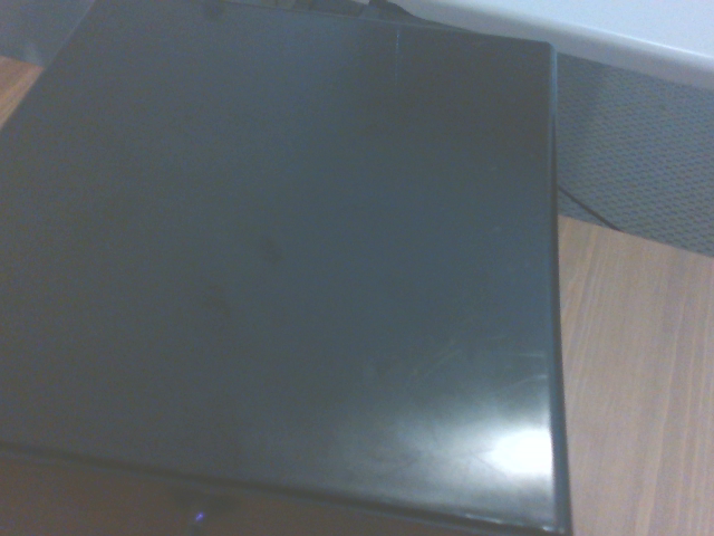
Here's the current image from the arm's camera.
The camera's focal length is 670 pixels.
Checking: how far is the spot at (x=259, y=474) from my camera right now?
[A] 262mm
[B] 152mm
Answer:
[B]
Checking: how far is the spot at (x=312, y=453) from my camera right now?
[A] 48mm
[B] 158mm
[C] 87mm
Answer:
[B]
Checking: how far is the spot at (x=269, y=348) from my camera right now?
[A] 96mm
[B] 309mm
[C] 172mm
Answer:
[C]
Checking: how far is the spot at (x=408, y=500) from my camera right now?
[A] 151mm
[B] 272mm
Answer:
[A]
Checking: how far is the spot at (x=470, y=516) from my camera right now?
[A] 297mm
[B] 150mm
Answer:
[B]
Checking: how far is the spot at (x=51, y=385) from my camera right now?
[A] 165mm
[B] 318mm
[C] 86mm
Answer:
[A]
